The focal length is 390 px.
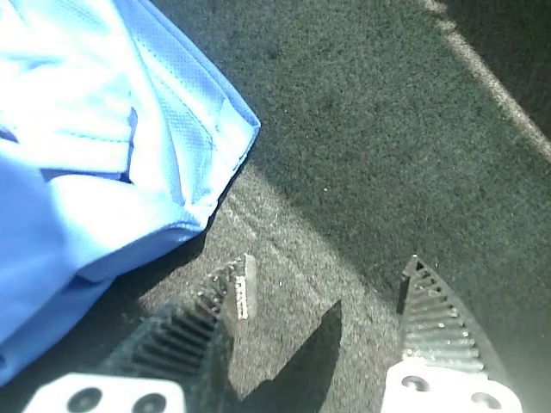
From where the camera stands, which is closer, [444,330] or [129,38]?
[444,330]

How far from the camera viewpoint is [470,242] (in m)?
0.191

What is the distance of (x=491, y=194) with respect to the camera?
7.45 inches

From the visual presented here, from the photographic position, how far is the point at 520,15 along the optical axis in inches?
7.20

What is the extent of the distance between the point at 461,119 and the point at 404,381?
147 mm

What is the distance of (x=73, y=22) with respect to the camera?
0.544ft

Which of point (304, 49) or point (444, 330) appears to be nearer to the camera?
point (444, 330)

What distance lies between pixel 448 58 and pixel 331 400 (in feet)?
0.577

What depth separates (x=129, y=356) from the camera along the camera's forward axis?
0.283ft

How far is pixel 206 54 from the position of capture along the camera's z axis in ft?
0.594

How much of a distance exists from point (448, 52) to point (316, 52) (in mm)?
62

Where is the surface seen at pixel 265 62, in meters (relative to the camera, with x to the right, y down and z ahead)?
(-0.003, -0.065, 0.183)

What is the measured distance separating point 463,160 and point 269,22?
112 millimetres

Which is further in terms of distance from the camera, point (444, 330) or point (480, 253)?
point (480, 253)

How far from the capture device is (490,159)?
188mm

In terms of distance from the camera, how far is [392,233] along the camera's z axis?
19.1 centimetres

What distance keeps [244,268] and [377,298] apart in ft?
0.306

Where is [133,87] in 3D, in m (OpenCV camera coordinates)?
(-0.059, -0.048, 0.167)

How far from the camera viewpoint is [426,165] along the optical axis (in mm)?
188

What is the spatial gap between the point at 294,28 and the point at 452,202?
0.367ft

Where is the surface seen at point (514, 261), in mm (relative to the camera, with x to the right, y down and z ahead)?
(119, 29, 192)
